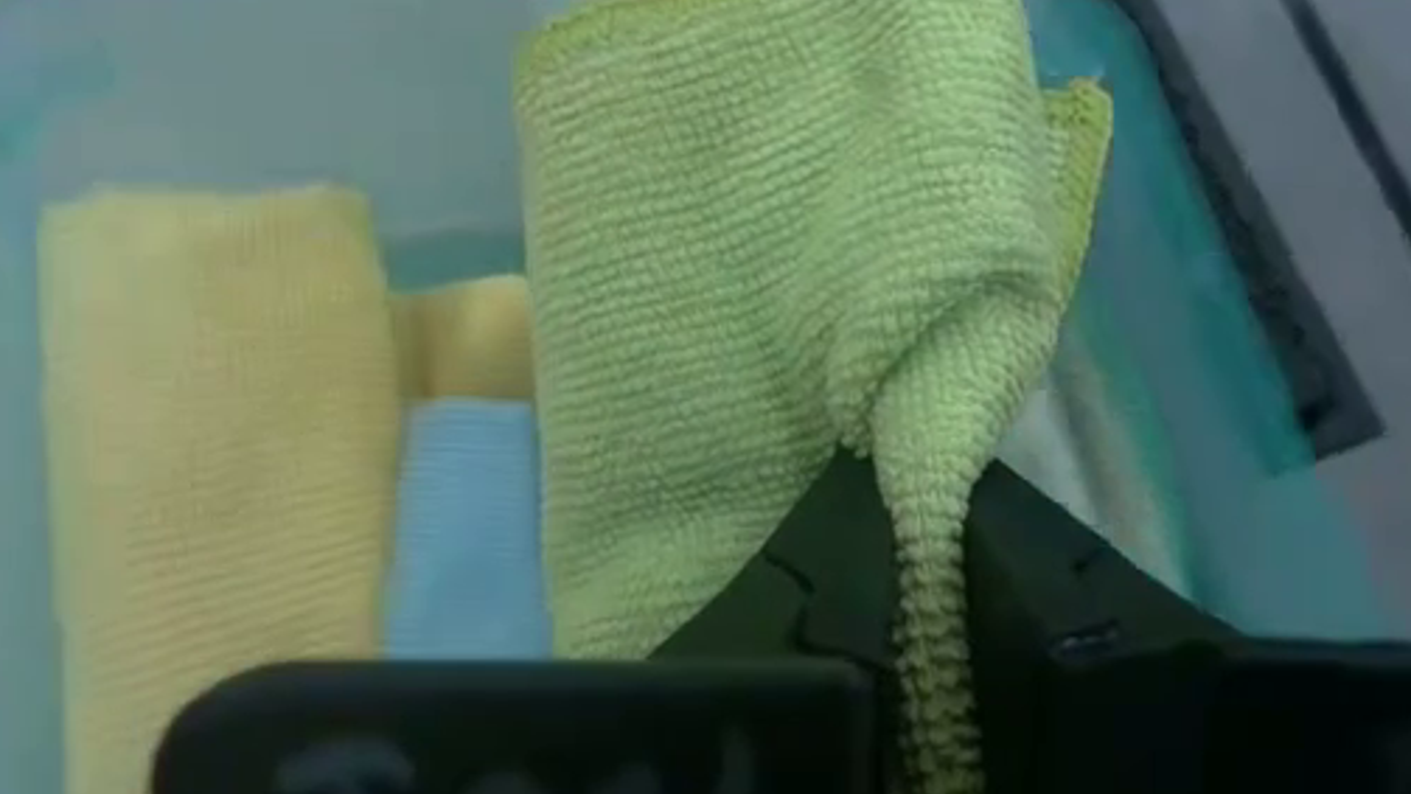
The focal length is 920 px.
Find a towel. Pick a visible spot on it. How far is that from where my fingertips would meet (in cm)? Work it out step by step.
Where the fingertips would meet: pixel (892, 474), depth ≈ 10.9 cm
Towel: pixel (809, 161), depth ≈ 10.9 cm
Forward = object depth − fingertip depth = 10.9 − 10.9 = 0.0 cm
Right of the fingertips ≈ -1.0 cm
Down from the fingertips ≈ -3.7 cm
Straight-line distance = √(forward² + right² + down²) = √(0.0² + (-1.0)² + (-3.7)²) = 3.8 cm
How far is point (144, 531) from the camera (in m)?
0.12
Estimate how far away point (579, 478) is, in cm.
11.1
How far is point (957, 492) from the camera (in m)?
0.09
